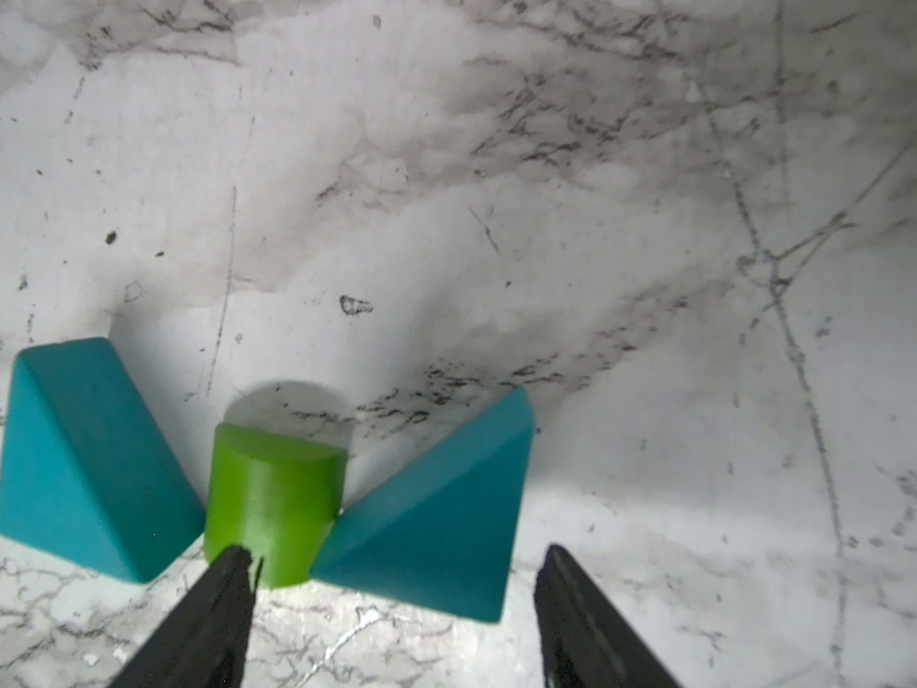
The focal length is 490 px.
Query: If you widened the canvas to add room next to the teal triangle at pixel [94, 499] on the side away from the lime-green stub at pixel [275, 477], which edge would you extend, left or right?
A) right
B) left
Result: B)
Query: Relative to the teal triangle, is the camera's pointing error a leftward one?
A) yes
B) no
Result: B)
